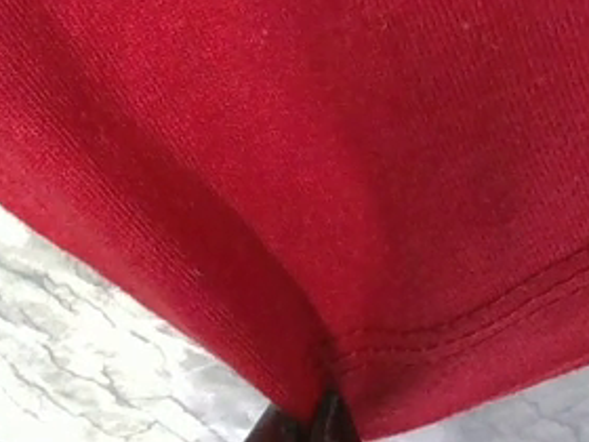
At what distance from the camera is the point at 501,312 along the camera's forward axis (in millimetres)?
125

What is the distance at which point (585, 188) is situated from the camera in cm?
11.1

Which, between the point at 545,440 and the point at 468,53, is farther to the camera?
the point at 545,440

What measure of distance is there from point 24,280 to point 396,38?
0.076 metres

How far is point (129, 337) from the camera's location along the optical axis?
145mm

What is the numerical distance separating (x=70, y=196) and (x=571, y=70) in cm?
6.9

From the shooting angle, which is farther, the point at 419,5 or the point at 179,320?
the point at 179,320

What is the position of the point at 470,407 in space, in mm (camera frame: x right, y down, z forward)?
(30, 32, 137)

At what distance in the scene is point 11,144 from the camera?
116 millimetres

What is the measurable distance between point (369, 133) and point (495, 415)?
6.2 centimetres

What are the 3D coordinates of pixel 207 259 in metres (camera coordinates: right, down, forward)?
(-0.013, 0.006, 0.124)

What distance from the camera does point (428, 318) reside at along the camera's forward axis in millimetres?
129

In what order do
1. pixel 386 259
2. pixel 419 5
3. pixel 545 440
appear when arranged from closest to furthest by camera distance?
pixel 419 5
pixel 386 259
pixel 545 440

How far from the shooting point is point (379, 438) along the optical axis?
15.2cm

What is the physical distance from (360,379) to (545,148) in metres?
0.050

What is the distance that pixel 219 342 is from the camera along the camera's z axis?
0.132m

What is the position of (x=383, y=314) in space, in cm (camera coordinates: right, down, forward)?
(1.4, 1.5, 13.0)

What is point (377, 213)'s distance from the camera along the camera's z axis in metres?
0.119

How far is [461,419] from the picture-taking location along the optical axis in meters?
0.145

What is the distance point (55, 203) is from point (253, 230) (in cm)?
2.9

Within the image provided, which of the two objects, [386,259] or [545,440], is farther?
[545,440]

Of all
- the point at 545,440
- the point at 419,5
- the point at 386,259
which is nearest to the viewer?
the point at 419,5

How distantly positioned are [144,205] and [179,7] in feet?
0.094
